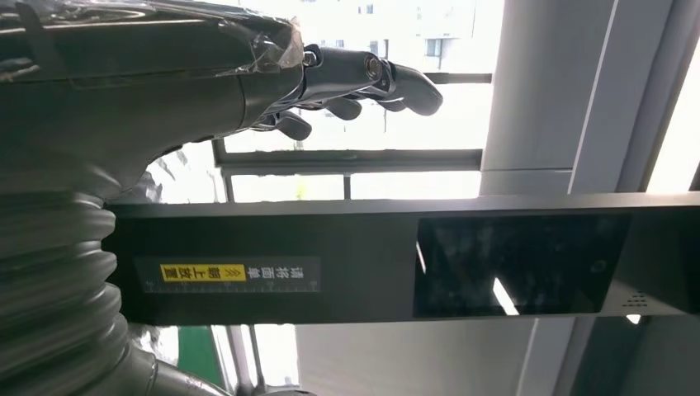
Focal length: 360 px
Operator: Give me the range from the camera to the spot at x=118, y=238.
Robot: ~0.372 m.
